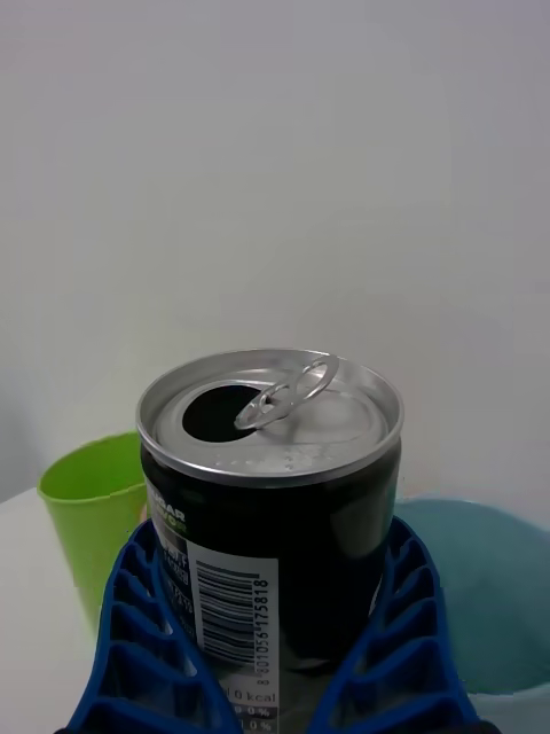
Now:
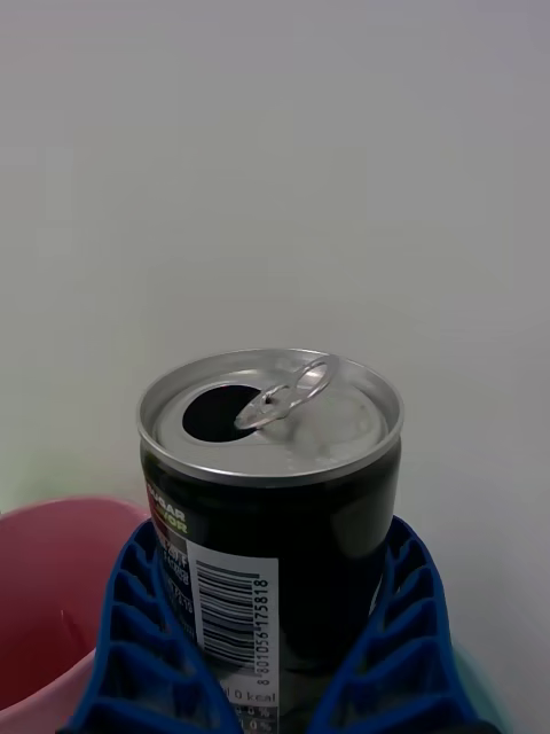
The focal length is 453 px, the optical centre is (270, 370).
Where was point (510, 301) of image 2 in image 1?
out of view
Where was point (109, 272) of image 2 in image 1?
[289, 290]
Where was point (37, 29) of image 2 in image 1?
[256, 135]
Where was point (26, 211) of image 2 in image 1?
[231, 249]
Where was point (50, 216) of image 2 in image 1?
[249, 252]
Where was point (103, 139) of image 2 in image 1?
[294, 201]
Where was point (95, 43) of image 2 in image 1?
[295, 142]
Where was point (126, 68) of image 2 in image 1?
[315, 157]
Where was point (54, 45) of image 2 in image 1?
[266, 144]
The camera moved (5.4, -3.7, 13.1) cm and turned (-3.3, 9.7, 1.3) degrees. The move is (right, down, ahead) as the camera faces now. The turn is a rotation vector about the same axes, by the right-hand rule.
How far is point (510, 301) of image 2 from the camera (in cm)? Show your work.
Same point in image 1: out of view, so can't triangulate
Depth ≈ 24.3 cm
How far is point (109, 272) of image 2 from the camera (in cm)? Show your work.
Same point in image 1: (289, 290)
Lens distortion: small
Corrected for the turn = (289, 290) rotated by (3.3, -9.7, -1.3) degrees = (210, 262)
Shift in x = 210 - 109 = 101 px
Pixels from centre = 210 - 270 = -60 px
Depth = (focal length × move right - pixels from centre × move ahead) / shift = (453 × 5.4 - (-60) × 13.1) / 101 = (2446.2 - (-786)) / 101 = 3232.2 / 101 = 32.0 cm
